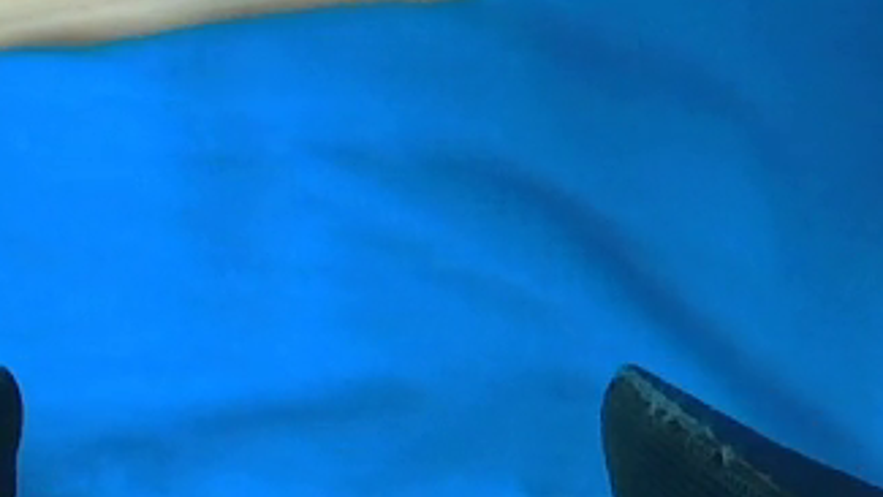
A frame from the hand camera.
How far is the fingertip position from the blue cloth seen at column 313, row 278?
79 mm.
